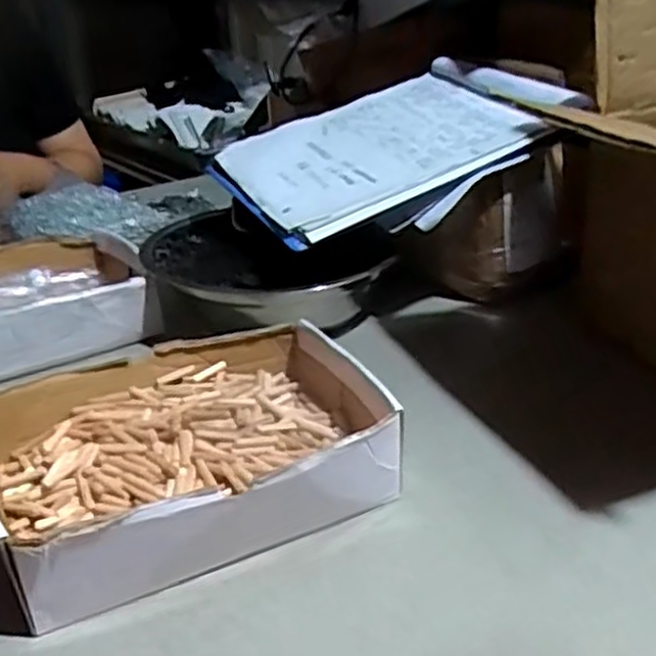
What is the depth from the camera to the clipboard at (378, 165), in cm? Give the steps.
Opposite edges: (260, 221), (578, 92)
True span across the view ≈ 34.6 cm
Apparent span = √((578 - 260)² + (221 - 92)²) = 343 px
Focal length ≈ 760 px
Depth = focal length × true span / apparent span = 760 × 34.6 / 343 = 76.7 cm
